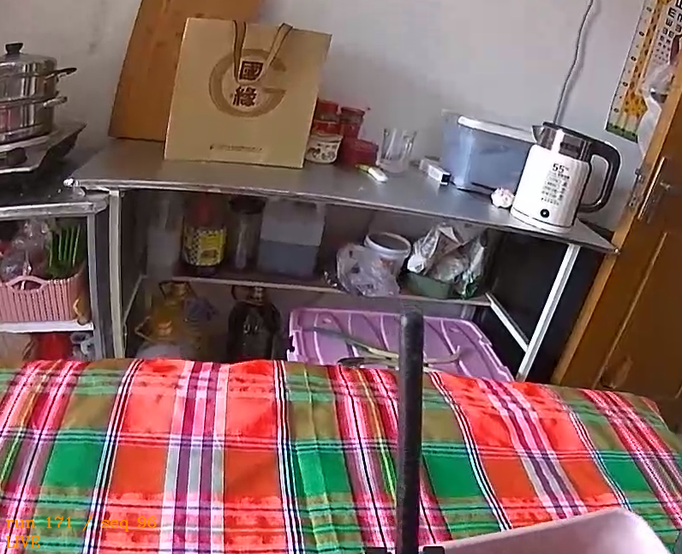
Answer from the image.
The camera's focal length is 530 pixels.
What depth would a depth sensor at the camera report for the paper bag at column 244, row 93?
108.4 cm
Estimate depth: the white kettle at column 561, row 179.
108.0 cm
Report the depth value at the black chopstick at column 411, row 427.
10.4 cm
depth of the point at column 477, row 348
137.0 cm
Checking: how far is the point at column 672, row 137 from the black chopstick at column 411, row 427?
129.3 cm
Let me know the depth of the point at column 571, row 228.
118.8 cm
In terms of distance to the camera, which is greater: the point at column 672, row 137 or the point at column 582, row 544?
the point at column 672, row 137
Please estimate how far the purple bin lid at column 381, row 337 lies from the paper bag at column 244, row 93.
69.2 cm
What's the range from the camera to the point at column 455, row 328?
145.1 cm
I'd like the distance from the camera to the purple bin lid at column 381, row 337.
134.0 cm
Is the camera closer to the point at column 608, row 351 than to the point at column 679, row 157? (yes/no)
no
